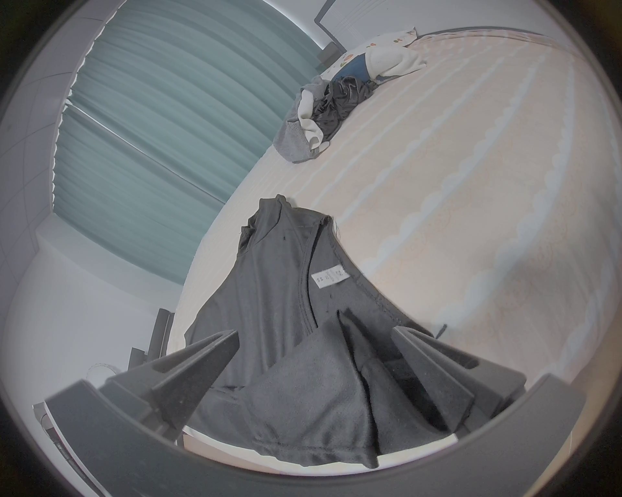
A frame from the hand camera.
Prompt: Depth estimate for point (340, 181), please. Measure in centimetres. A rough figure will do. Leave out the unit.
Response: 24

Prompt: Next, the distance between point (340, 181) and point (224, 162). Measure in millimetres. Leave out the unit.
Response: 1587

